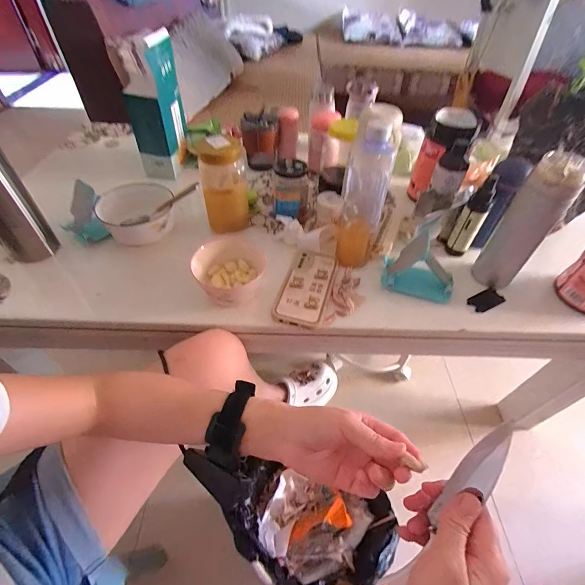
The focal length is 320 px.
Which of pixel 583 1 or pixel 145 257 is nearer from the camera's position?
pixel 145 257

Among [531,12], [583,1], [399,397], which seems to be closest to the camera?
[399,397]

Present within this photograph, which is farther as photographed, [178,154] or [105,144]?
[105,144]

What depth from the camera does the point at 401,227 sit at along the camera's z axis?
636mm

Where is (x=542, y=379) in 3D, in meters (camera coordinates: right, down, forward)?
(0.580, 0.201, 0.740)

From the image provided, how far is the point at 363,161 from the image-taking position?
44.0 cm

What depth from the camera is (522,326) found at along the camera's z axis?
50.7 cm

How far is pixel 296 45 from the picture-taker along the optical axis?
213.0cm

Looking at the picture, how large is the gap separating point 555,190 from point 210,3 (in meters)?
2.640

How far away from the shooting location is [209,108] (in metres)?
1.447

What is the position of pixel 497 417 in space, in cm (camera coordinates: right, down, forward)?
(57.8, 35.3, 90.1)

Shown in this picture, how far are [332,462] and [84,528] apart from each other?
328 millimetres

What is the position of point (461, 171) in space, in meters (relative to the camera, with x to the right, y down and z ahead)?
(0.309, -0.220, 0.585)

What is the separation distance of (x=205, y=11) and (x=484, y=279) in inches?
105.35

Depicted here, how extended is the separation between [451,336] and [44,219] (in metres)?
0.717

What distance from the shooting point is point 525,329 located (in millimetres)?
503

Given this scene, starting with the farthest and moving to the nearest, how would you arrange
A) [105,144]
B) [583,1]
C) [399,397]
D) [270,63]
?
1. [270,63]
2. [583,1]
3. [399,397]
4. [105,144]

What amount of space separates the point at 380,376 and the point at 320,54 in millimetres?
2265

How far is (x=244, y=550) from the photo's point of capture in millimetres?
480

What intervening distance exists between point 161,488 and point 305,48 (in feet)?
8.400

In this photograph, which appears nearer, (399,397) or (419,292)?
(419,292)

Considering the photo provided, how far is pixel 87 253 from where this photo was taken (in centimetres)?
57.9

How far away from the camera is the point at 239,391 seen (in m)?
0.333
